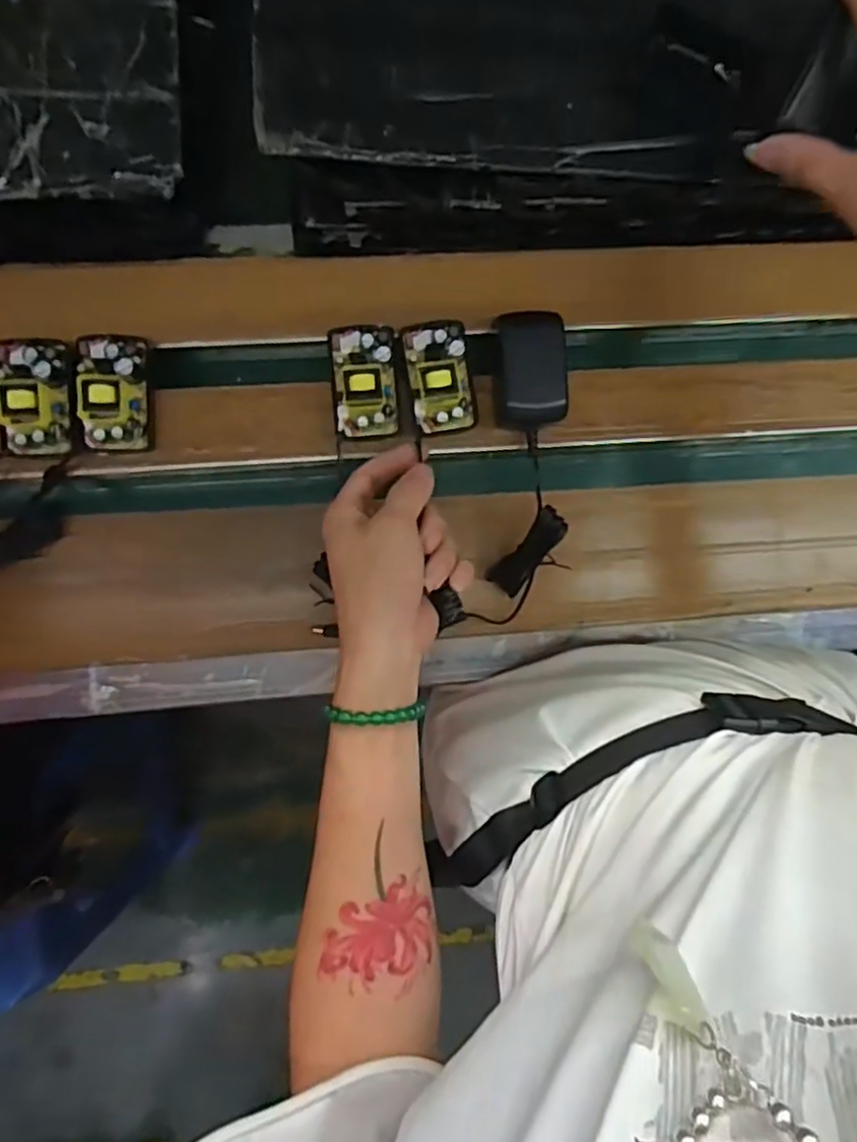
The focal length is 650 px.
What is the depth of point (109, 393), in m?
0.39
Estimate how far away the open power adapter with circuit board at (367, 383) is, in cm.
40.8
